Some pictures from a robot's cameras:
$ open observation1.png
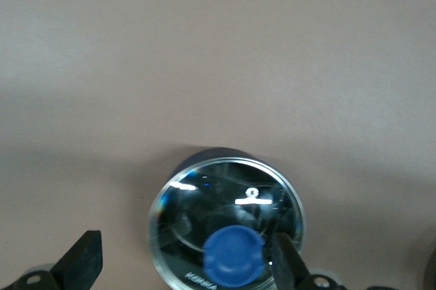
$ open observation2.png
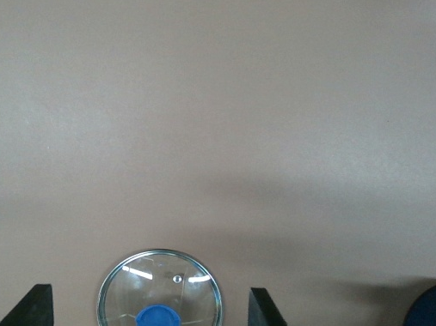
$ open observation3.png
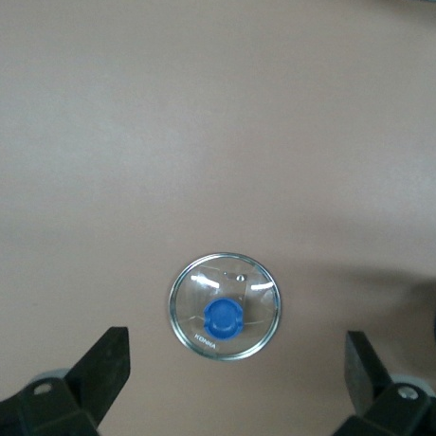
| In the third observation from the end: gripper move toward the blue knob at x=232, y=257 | 1.4 inches right, 2.3 inches down and 4.0 inches forward |
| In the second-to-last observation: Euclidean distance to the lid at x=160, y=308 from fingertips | 10.4 inches |
